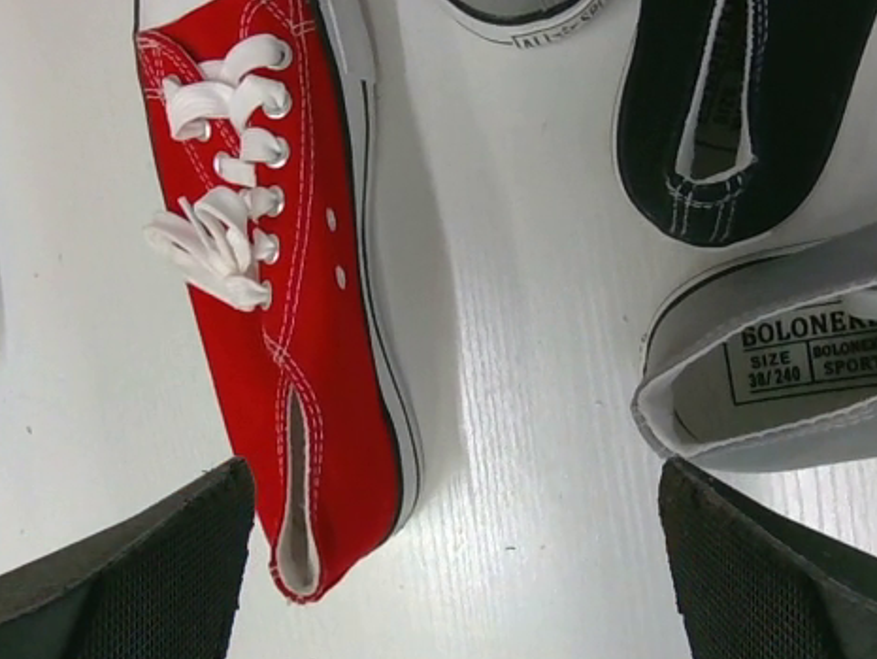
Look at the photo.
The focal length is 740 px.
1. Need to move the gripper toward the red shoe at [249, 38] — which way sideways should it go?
Left
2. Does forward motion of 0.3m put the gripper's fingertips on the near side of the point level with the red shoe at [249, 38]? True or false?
False
